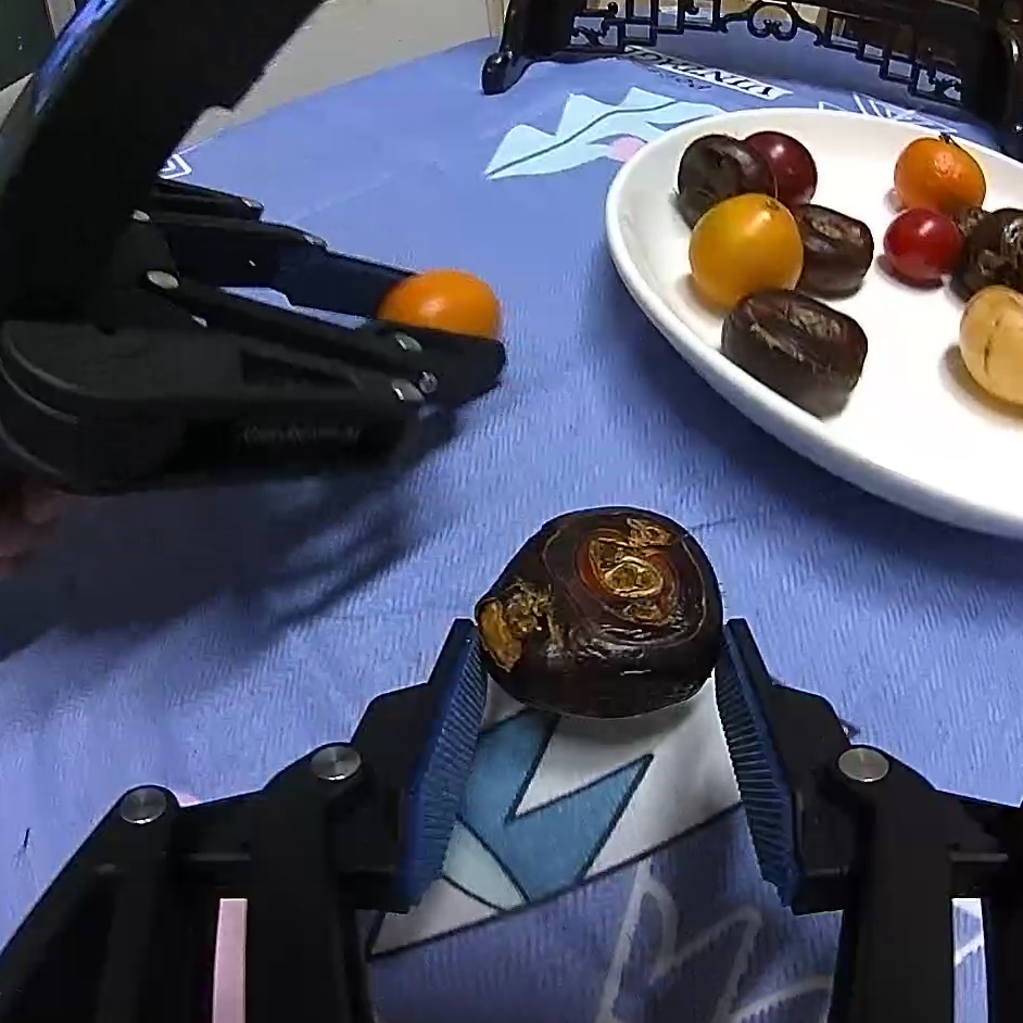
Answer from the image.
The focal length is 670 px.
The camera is 140mm above the table.
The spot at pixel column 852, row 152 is 20mm above the table.
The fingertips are 18mm off the table.
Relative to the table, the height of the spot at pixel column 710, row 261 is 29mm.
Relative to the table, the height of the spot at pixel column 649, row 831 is 0mm.
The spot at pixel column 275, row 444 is 60mm above the table.
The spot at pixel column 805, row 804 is 60mm above the table.
